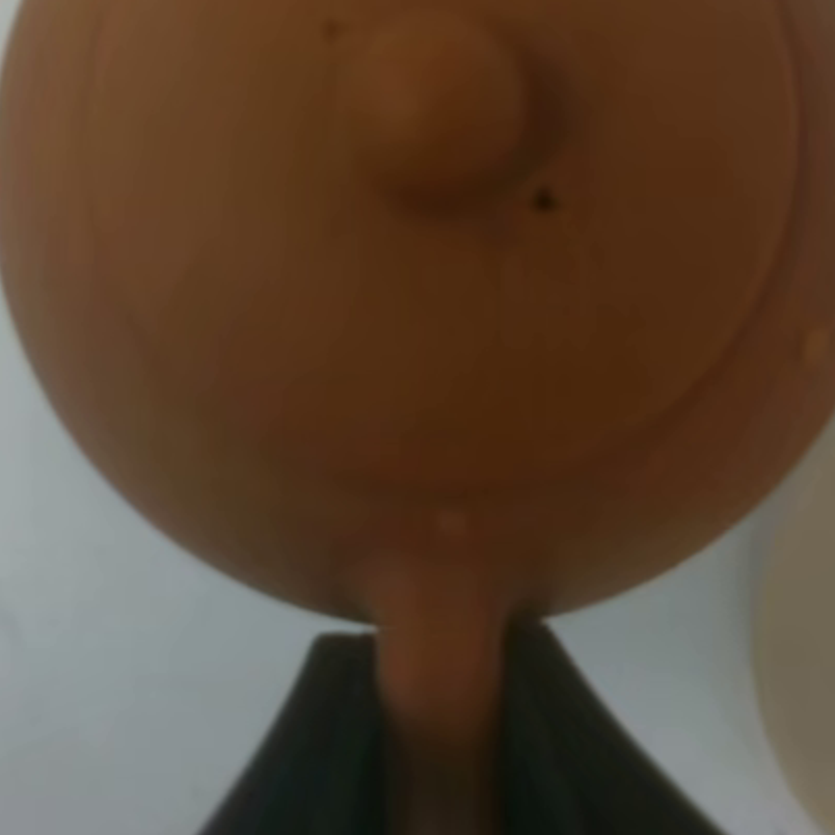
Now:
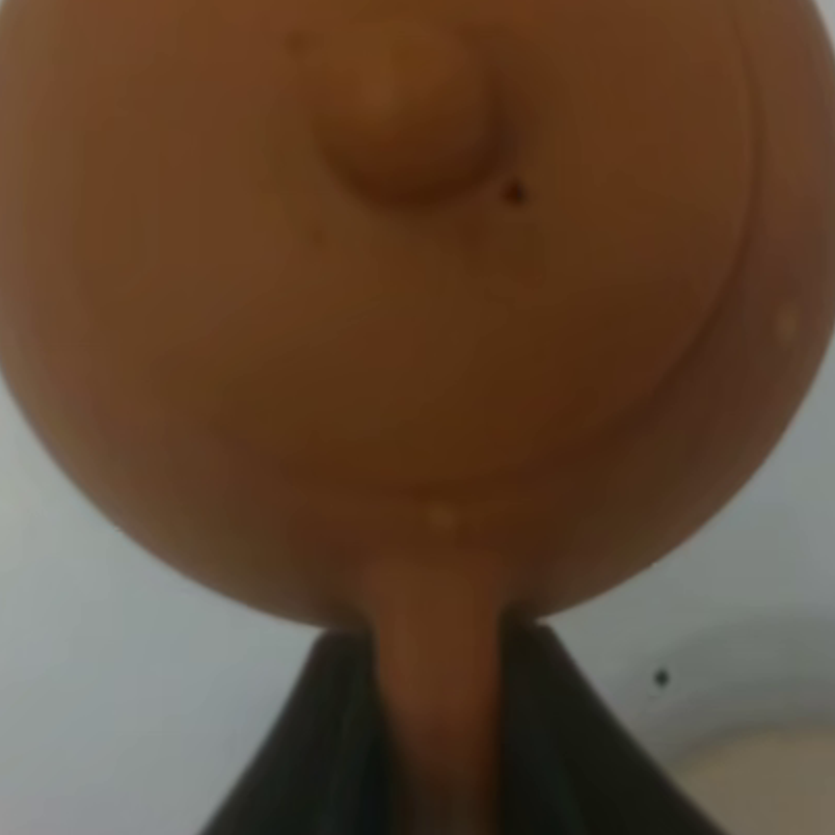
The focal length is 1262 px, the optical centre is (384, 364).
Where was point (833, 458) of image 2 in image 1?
out of view
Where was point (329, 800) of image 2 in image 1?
on the gripper
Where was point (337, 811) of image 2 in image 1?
on the gripper
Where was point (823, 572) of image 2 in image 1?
out of view
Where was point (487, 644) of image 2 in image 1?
on the gripper
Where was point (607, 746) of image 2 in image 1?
on the gripper
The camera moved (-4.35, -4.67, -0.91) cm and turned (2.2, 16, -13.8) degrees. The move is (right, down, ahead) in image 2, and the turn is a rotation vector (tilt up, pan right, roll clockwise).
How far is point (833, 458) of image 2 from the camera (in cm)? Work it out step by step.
Same point in image 1: out of view, so can't triangulate
Depth by eye ≈ 26.6 cm
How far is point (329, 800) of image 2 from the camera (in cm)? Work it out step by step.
Same point in image 1: it moves with the camera, so can't triangulate
Depth by eye ≈ 8.6 cm
